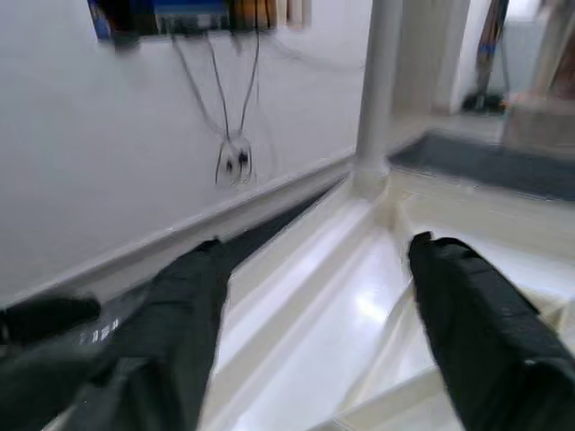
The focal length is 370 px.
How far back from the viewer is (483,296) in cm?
6.8

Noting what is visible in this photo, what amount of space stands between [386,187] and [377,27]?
162 millimetres

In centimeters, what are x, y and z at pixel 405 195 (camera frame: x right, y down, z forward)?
(12.9, -1.8, 39.3)

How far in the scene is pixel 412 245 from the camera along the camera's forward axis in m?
0.10

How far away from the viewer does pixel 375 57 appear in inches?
14.19

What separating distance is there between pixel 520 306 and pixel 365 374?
18.5cm

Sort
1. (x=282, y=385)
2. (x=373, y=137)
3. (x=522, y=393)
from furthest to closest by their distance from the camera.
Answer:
1. (x=373, y=137)
2. (x=282, y=385)
3. (x=522, y=393)

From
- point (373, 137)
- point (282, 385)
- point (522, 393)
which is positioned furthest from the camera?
point (373, 137)

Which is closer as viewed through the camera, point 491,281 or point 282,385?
point 491,281

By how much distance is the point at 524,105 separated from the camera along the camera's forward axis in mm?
900

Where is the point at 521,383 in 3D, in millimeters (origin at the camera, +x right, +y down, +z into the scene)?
(39, 29, 61)

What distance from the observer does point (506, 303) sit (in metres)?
0.07

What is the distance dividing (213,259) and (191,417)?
35 millimetres

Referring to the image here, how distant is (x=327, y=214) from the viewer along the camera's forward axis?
15.03 inches

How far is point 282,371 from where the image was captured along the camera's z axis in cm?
23.4

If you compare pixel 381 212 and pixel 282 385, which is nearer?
pixel 282 385

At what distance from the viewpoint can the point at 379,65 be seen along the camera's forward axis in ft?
1.19

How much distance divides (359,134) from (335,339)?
22.8 centimetres

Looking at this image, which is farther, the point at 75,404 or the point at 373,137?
the point at 373,137

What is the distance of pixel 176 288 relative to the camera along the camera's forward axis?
7.3 cm

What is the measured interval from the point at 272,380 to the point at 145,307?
0.594 ft

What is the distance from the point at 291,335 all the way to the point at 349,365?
0.05 m

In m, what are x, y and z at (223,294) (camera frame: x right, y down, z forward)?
(-0.016, 0.020, 0.090)
